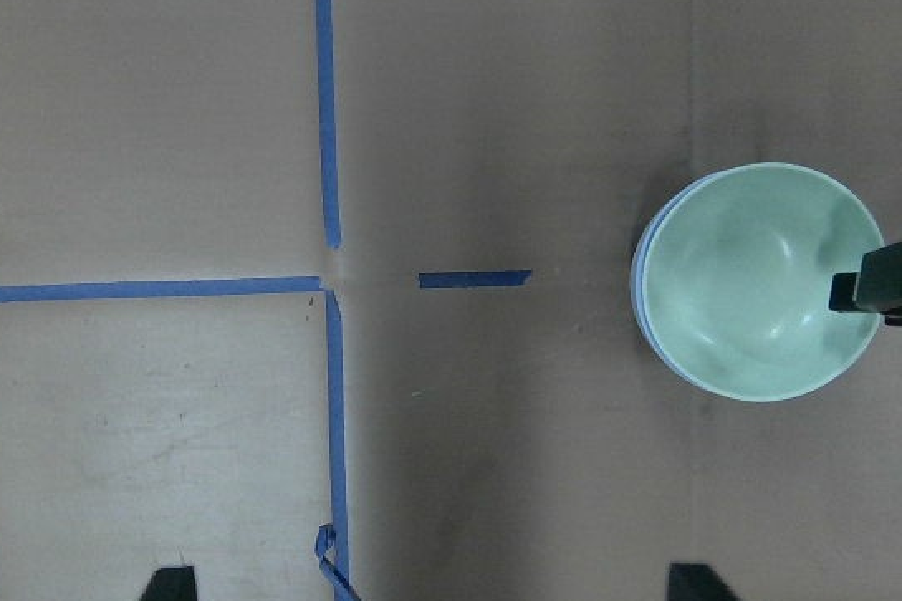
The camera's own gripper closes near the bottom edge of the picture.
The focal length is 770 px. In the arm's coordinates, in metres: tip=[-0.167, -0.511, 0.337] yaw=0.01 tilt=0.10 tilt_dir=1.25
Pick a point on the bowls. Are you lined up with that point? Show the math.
Bowls: at (752, 278)
Where the gripper would land: (384, 379)
Offset right in the picture ≈ 0.232 m
Offset up in the picture ≈ 0.059 m
Picture right, in the arm's axes = (cos(yaw), sin(yaw)) = (cos(0.01), sin(0.01)) = (1.000, 0.010)
Picture up, in the arm's axes = (-sin(yaw), cos(yaw)) = (-0.010, 1.000)
Move = offset right × picture right + offset up × picture up = 0.232 × (1.000, 0.010) + 0.059 × (-0.010, 1.000) = (0.231, 0.061) m
Goal = tip + move = (-0.167, -0.511) + (0.231, 0.061) = (0.064, -0.450) m
Distance to move = √(0.231² + 0.061²) = 0.239 m
Lined up (within 0.02 m)? 0.239 ≥ 0.02, so no
